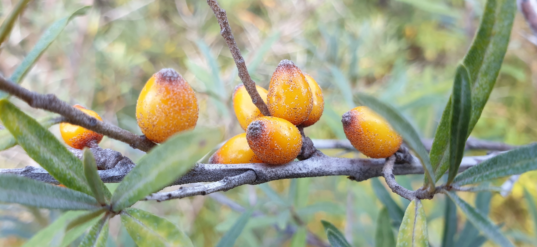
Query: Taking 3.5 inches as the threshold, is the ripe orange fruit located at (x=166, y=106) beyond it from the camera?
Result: No
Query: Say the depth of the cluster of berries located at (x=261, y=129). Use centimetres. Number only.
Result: 4
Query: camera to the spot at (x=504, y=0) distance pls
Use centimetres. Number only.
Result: 4
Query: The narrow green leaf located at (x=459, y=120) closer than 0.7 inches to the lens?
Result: No
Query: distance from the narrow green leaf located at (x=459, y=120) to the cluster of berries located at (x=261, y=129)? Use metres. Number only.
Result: 0.02
